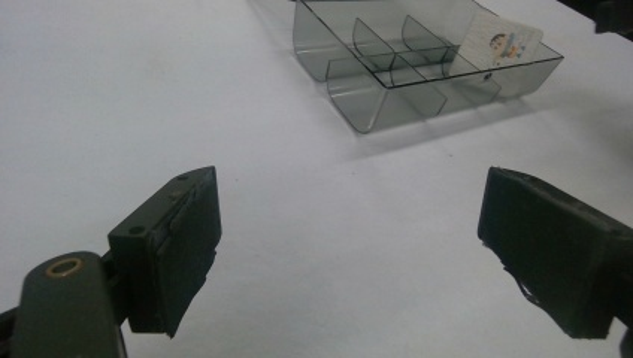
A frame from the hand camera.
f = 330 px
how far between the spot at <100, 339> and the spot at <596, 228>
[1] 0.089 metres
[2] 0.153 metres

[1]

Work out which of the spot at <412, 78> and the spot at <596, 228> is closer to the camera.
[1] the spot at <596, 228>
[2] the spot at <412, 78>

[1]

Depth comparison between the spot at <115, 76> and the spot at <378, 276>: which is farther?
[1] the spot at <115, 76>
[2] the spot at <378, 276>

[1]

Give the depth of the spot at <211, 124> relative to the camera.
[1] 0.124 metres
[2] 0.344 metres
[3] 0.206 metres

[3]

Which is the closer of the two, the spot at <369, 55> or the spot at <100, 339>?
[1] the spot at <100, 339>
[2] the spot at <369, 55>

[1]

